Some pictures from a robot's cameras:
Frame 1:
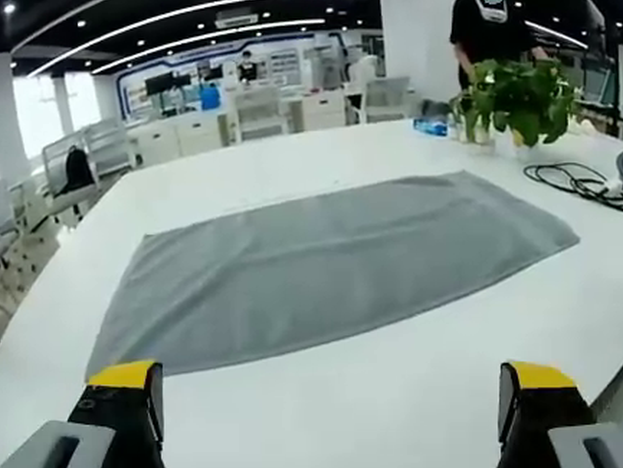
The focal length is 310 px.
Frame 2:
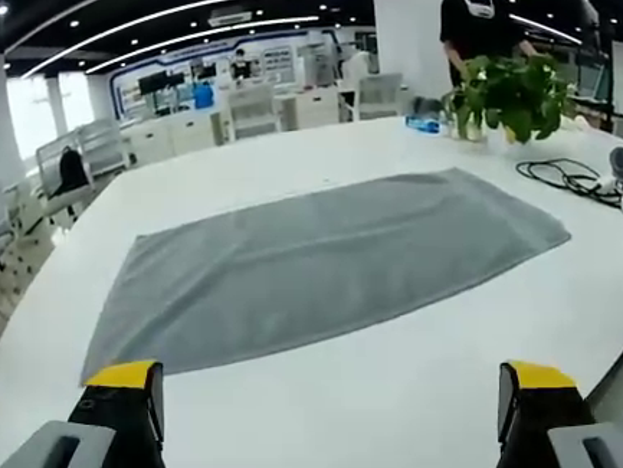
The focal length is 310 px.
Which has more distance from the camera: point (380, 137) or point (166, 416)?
Of point (166, 416) and point (380, 137), the one farther from the camera is point (380, 137).
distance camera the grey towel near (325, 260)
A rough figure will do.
The z-distance from the camera to the grey towel near (325, 260) is 402 mm.
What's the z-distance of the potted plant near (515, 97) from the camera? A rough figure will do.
The estimated depth of the potted plant near (515, 97) from the camera is 587 mm.
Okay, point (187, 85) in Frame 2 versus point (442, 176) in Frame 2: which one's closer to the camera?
Comparing how far point (187, 85) in Frame 2 and point (442, 176) in Frame 2 are from the camera, the nearer is point (442, 176) in Frame 2.
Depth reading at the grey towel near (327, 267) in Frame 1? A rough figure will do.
By my estimate, the grey towel near (327, 267) in Frame 1 is 394 mm from the camera.
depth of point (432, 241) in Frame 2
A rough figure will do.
Point (432, 241) in Frame 2 is at a depth of 407 mm.
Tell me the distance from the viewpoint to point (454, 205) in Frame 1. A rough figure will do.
Point (454, 205) in Frame 1 sits 500 mm from the camera.
